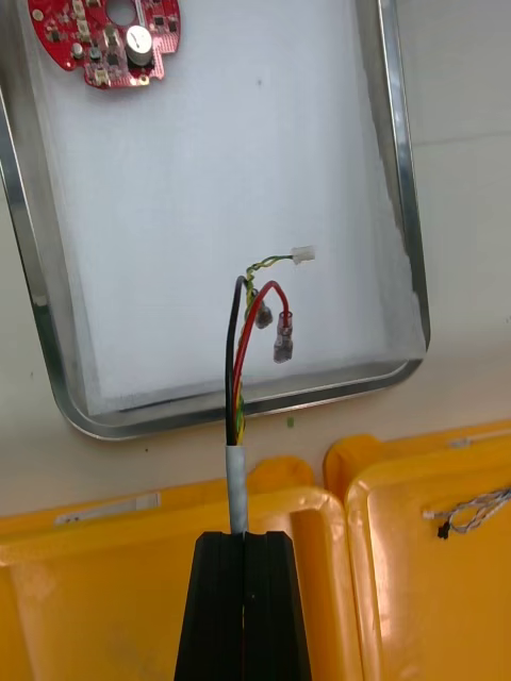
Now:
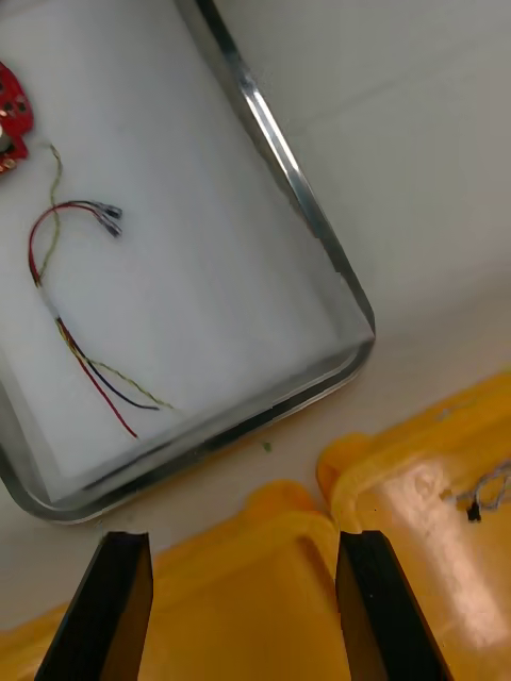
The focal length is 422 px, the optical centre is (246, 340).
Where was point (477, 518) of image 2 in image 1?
[444, 536]
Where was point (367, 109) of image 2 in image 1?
[485, 148]
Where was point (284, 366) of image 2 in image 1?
[331, 357]
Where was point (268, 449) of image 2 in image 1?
[290, 425]
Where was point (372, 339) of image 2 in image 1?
[421, 359]
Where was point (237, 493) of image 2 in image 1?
[251, 455]
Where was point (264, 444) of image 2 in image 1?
[288, 419]
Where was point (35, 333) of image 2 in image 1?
[116, 253]
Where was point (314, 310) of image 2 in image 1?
[374, 316]
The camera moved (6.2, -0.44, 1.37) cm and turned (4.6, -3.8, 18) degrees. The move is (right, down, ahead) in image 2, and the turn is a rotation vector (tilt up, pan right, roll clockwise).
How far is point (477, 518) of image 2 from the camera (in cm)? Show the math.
Same point in image 1: (444, 536)
Lens distortion: small
Without the rotation = (444, 536) rotated by (-4.6, 3.8, -18) degrees = (548, 505)
Parallax in x = 548 - 477 = 71 px
Pixels from centre = 548 - 246 = 302 px
Depth = (focal length * move right - pixels from centre * move ahead) / parallax = (422 * 6.2 - 302 * 1.37) / 71 = (2616.4 - 413.74) / 71 = 2202.66 / 71 = 31.0 cm
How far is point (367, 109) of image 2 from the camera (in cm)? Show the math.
Same point in image 1: (485, 148)
Lens distortion: small
Without the rotation = (485, 148) rotated by (-4.6, 3.8, -18) degrees = (446, 114)
Parallax in x = 446 - 367 = 79 px
Pixels from centre = 446 - 246 = 200 px
Depth = (focal length * move right - pixels from centre * move ahead) / parallax = (422 * 6.2 - 200 * 1.37) / 79 = (2616.4 - 274) / 79 = 2342.4 / 79 = 29.7 cm
